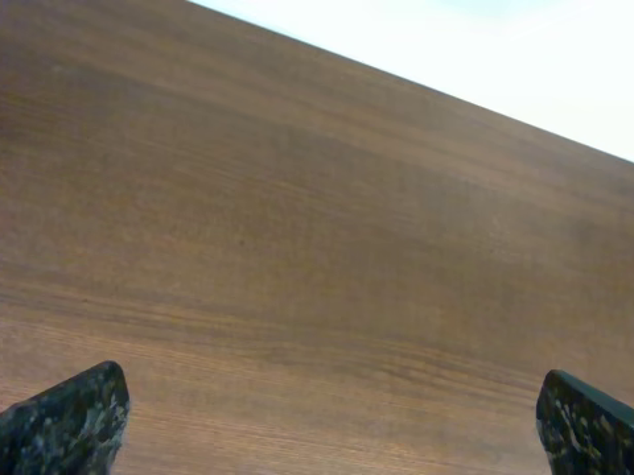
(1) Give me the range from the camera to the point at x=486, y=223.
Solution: 53.9 centimeters
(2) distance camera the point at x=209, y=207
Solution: 44.7 centimeters
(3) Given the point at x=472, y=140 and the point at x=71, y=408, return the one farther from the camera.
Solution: The point at x=472, y=140
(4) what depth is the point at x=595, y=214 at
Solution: 60.4 centimeters
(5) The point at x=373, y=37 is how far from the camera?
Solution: 56.4 centimeters
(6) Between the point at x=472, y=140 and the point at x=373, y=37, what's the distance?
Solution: 19.7 centimeters
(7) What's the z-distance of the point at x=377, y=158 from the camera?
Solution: 53.4 centimeters
